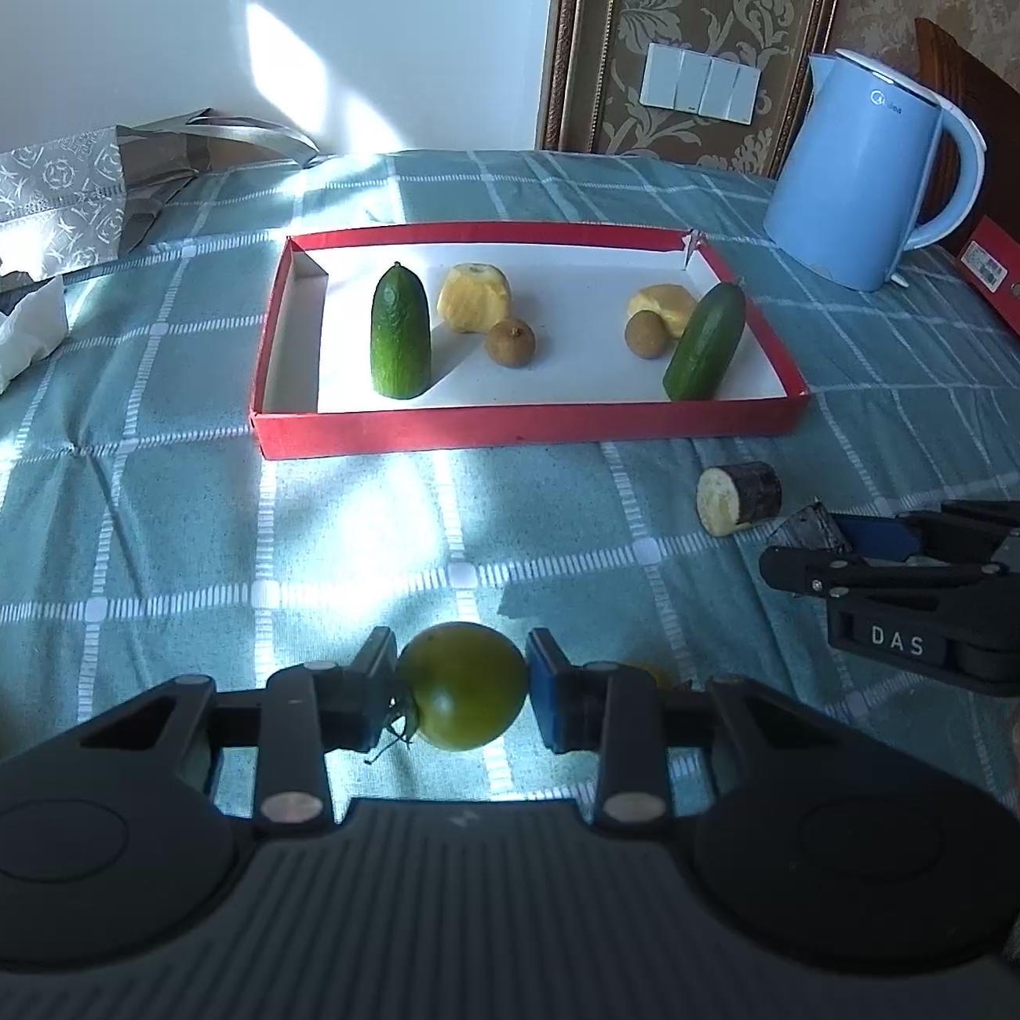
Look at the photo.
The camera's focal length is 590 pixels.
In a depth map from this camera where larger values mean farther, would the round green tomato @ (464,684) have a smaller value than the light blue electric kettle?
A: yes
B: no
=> A
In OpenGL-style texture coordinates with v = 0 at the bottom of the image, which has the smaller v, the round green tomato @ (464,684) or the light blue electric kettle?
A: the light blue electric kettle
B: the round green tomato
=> B
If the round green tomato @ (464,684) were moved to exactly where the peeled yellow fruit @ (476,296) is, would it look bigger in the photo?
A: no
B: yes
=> A
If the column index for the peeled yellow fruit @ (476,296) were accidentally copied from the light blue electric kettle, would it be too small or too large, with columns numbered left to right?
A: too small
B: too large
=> B
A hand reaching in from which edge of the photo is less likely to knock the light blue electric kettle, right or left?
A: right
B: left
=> B
